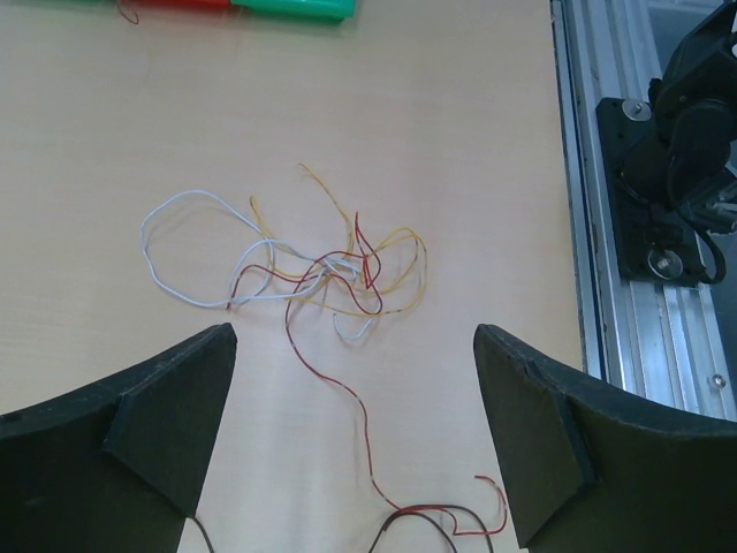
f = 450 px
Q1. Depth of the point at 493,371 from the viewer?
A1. It's about 129 mm away.

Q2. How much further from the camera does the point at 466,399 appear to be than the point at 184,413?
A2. By about 215 mm.

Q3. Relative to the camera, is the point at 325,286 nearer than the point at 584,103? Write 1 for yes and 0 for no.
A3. 1

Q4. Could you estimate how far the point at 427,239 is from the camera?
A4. Roughly 375 mm.

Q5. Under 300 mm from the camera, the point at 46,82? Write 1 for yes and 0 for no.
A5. 0

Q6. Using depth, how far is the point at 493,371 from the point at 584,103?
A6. The distance is about 424 mm.

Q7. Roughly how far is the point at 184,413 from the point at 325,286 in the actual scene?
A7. Just about 242 mm.

